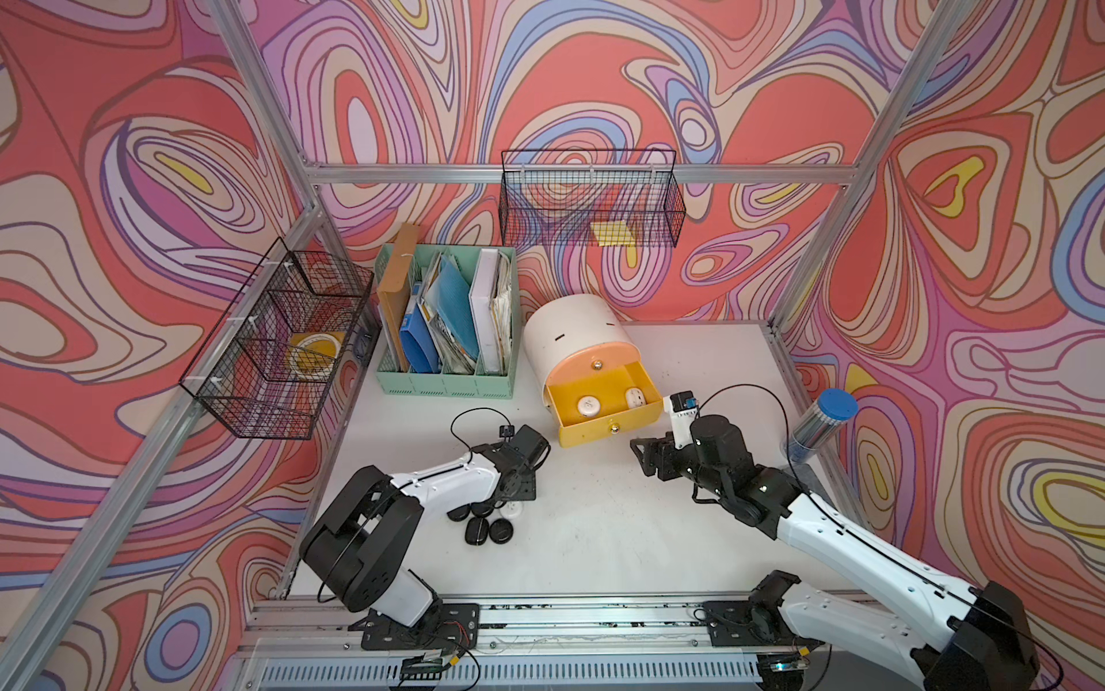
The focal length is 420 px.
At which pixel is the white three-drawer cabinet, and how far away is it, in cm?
(555, 327), 92.6 cm
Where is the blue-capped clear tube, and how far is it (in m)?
(831, 408), 0.811 m
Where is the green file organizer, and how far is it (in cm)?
(505, 386), 101.7 cm
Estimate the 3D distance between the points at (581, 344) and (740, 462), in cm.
38.0
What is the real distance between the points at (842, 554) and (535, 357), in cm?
64.2
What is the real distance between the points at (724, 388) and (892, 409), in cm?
41.9
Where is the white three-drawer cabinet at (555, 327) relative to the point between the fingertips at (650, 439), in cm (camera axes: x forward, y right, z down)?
11.7, -18.1, -22.4
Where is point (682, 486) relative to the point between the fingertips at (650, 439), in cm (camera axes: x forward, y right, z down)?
-10.3, 3.1, 6.0
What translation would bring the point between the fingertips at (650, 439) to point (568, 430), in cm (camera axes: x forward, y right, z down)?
0.2, -15.6, -1.7
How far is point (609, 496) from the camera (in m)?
0.908
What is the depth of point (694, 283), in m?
1.172
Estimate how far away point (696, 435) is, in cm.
60.7
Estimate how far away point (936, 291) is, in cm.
74.0
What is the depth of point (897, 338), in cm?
82.2
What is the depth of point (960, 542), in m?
0.695
